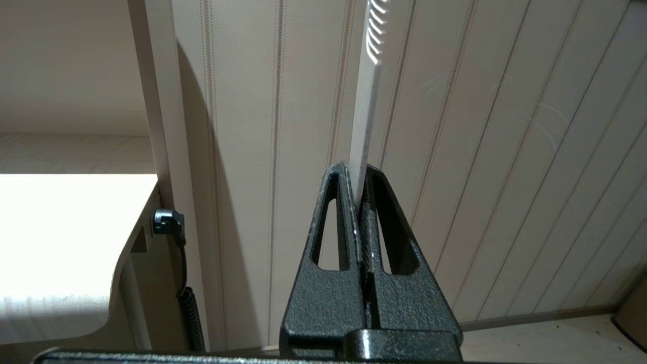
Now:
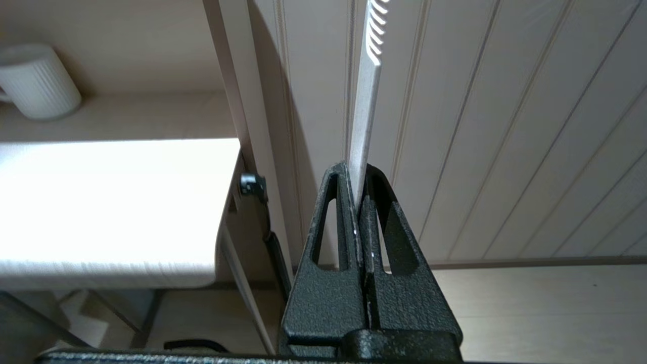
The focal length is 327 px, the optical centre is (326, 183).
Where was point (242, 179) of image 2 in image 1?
[157, 215]
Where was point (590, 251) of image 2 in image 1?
[506, 308]
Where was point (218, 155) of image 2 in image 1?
[130, 188]
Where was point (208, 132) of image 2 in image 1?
[121, 168]
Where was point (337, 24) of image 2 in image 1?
[264, 79]
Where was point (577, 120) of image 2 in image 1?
[473, 176]
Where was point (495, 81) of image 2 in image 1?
[403, 139]
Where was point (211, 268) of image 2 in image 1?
[104, 302]
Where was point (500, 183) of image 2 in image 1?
[419, 239]
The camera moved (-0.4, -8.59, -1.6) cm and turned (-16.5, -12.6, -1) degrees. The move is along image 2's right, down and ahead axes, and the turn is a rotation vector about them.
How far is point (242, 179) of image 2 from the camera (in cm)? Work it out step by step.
Same point in image 1: (157, 215)
Lens distortion: small
Corrected for the turn = (157, 215) rotated by (16.5, 12.6, 1) degrees = (239, 119)
Disparity in y = 119 − 179 = -60 px
Pixels from centre = 119 − 183 = -64 px
Depth = (focal length × move down − pixels from centre × move ahead) / disparity = (327 × (-8.59) − (-64) × (-1.6)) / (-60) = (-2808.93 − 102.4) / (-60) = -2911.33 / (-60) = 48.5 cm
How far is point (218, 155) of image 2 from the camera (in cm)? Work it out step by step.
Same point in image 1: (130, 188)
Lens distortion: small
Corrected for the turn = (130, 188) rotated by (16.5, 12.6, 1) degrees = (213, 93)
Disparity in y = 93 − 155 = -62 px
Pixels from centre = 93 − 183 = -90 px
Depth = (focal length × move down − pixels from centre × move ahead) / disparity = (327 × (-8.59) − (-90) × (-1.6)) / (-62) = (-2808.93 − 144) / (-62) = -2952.93 / (-62) = 47.6 cm
